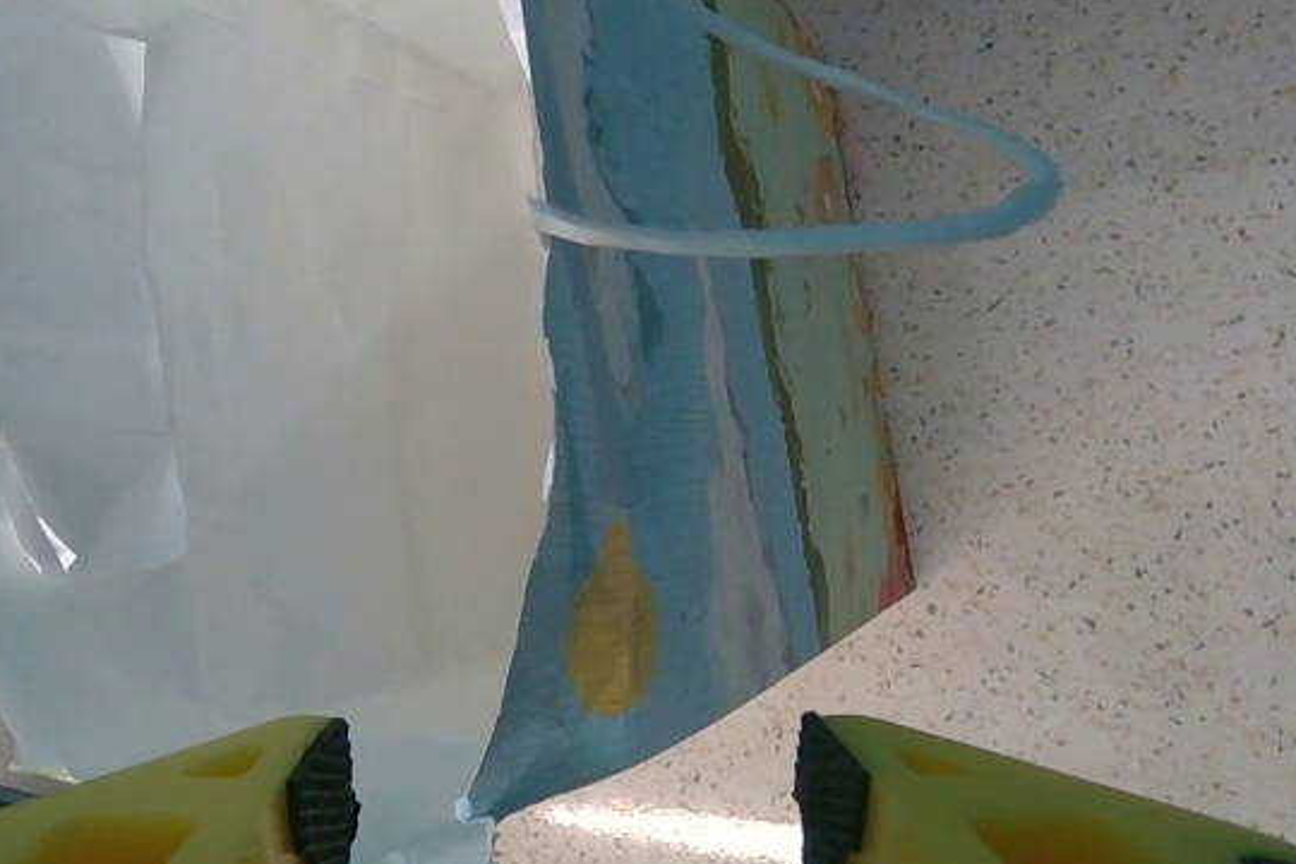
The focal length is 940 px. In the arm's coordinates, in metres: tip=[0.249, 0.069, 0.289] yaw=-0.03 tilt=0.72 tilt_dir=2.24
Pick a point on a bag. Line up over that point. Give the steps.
Bag: pixel (248, 354)
Spot straight below the gripper: (957, 553)
Error right in the image ≈ -0.150 m
Error up in the image ≈ 0.063 m
Image right, in the arm's axes = (cos(yaw), sin(yaw)) = (cos(-0.03), sin(-0.03)) = (1.000, -0.030)
Image up, in the arm's axes = (-sin(yaw), cos(yaw)) = (0.030, 1.000)
Move = error right · image right + error up · image up = -0.150 · (1.000, -0.030) + 0.063 · (0.030, 1.000) = (-0.148, 0.068) m
Goal = tip + move = (0.249, 0.069) + (-0.148, 0.068) = (0.101, 0.137) m
Distance to move = √((-0.148)² + 0.068²) = 0.163 m
Lined up before moving (within 0.02 m)? 0.163 ≥ 0.02, so no
